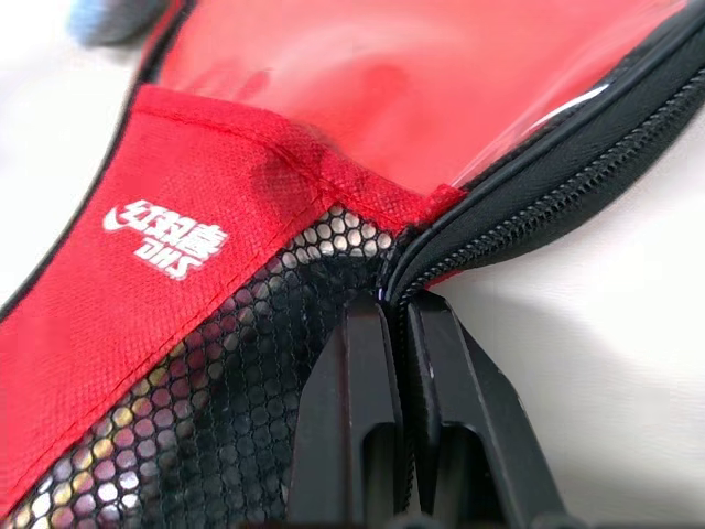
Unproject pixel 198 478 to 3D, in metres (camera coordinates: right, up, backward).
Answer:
(-0.031, -0.045, -0.091)

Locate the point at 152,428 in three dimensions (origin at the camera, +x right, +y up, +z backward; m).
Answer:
(-0.043, -0.037, -0.096)

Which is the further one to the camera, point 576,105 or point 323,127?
point 323,127

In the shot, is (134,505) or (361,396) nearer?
(361,396)

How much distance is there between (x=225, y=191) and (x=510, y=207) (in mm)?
71

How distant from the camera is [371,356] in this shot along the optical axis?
0.069 m

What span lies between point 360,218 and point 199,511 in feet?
0.234

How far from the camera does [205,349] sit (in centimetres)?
9.8

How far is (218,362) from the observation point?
3.82 inches

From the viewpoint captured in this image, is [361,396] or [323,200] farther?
[323,200]

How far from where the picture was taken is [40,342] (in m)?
0.115

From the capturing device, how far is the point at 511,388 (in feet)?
0.217

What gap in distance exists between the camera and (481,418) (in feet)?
0.201

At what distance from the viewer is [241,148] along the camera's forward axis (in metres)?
0.117

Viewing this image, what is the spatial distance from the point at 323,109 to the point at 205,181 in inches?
1.48

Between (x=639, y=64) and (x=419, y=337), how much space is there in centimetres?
6.4

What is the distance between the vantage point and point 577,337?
9.1cm
